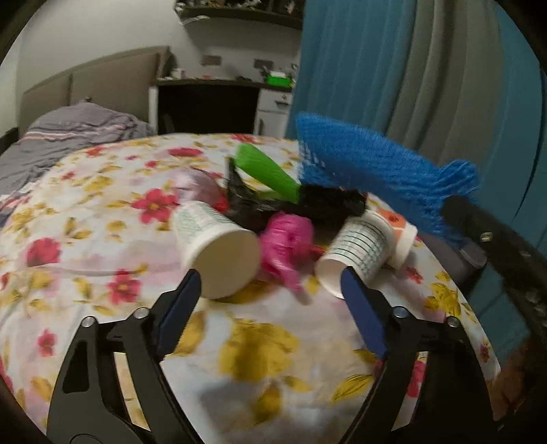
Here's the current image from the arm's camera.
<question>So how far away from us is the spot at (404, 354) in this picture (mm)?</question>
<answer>46 millimeters from the camera.</answer>
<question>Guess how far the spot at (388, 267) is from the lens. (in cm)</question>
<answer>The spot at (388, 267) sits about 23.2 centimeters away.</answer>
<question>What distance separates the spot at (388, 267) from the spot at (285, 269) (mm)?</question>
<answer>~156 millimeters</answer>
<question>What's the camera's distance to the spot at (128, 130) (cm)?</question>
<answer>It's about 93.3 centimeters away.</answer>
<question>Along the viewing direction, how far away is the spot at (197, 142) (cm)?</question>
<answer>I'd say 47.1 centimeters.</answer>
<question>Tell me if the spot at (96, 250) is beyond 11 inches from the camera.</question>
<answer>no</answer>
